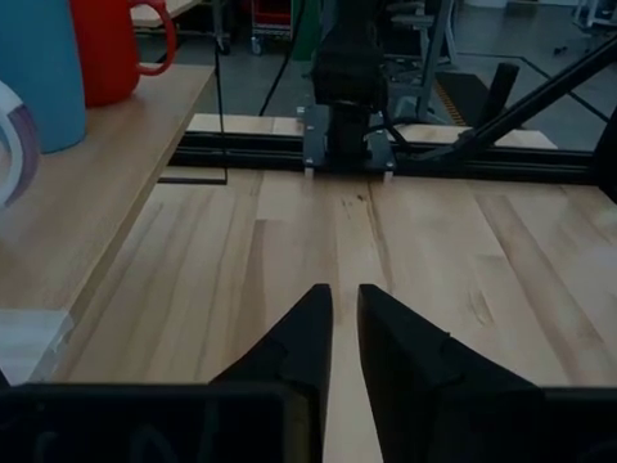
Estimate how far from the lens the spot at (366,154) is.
about 55.9 cm
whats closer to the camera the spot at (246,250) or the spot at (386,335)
the spot at (386,335)
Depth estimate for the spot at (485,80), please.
about 324.1 cm
